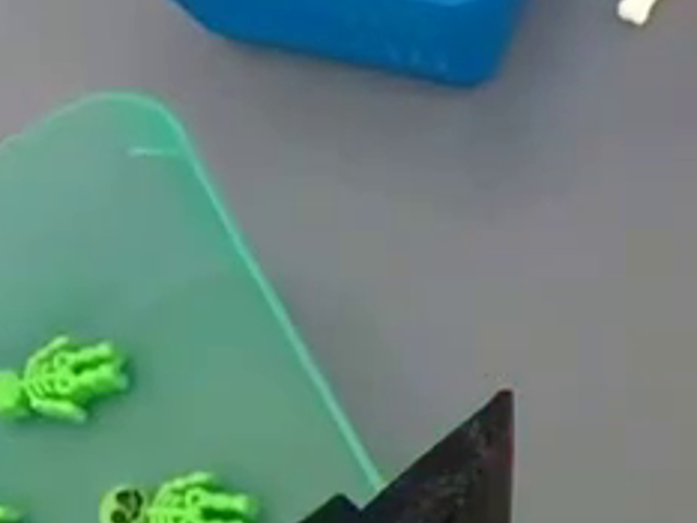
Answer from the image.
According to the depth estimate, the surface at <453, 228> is 25.7 cm from the camera.
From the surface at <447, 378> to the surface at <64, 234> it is 9.7 cm.
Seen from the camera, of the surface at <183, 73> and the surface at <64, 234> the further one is the surface at <183, 73>.
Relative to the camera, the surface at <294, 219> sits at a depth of 27.1 cm.
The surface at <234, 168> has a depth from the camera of 28.2 cm.
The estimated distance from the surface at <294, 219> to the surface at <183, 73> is 6.3 cm.
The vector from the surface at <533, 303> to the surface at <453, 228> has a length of 3.1 cm.
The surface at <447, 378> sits 24.1 cm from the camera.
